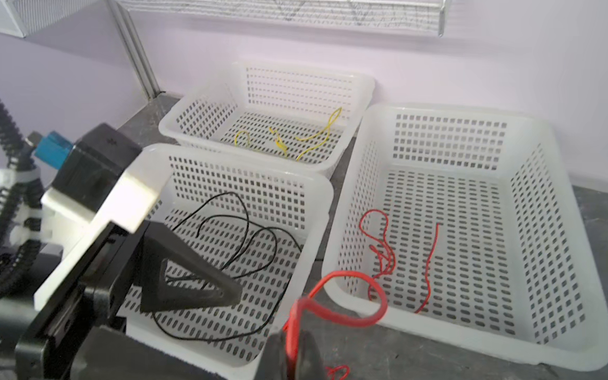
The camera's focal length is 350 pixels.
Is point <274, 343> nearer than 0.18 m to the camera or not?
Yes.
Distance of point <536, 292> from camera < 0.8 m?
Yes.
Check whether the distance from the camera to point <518, 270> exceeds 1 m.
No.
How far is point <582, 361> from point <52, 95>? Round it.
About 0.95 m.
